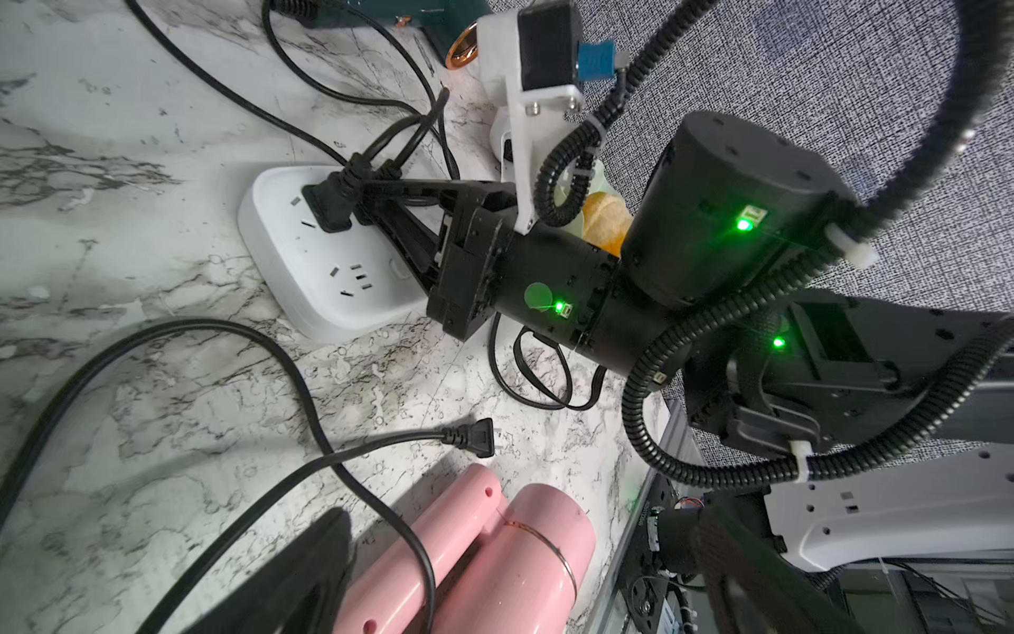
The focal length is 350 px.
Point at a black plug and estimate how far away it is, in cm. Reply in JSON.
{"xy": [470, 437], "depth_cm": 25.5}
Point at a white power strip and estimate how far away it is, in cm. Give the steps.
Location: (343, 285)
Opposite edges: (270, 288), (365, 226)
Size in the image = √((365 − 270)² + (288 − 226)²) = 113 px
True size ≈ 6.2 cm
Depth = focal length × true size / size in the image = 350 × 6.2 / 113 = 19.2 cm
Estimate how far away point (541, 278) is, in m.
0.174
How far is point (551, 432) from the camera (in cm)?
35.2
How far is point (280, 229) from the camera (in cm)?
18.4
